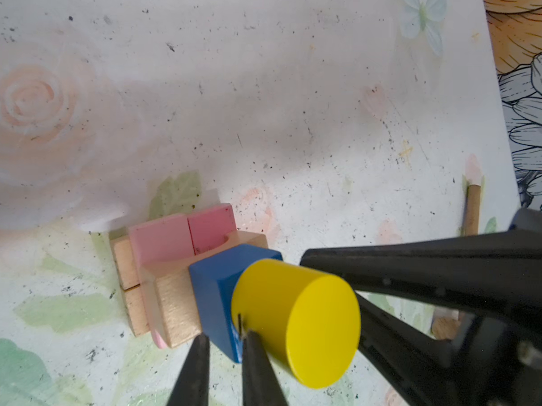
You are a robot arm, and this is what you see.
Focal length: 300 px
Q1. From where this photo was taken, how far away is the spot at pixel (x=225, y=171)? Roughly is fine.
A1. 207 mm

Q2. How far would I have to move to get from the spot at pixel (x=80, y=325) to the spot at pixel (x=29, y=96) in a straight line? Roughly is fine.
A2. 117 mm

Q3. Estimate depth: the spot at pixel (x=259, y=194). Roughly is fine.
A3. 224 mm

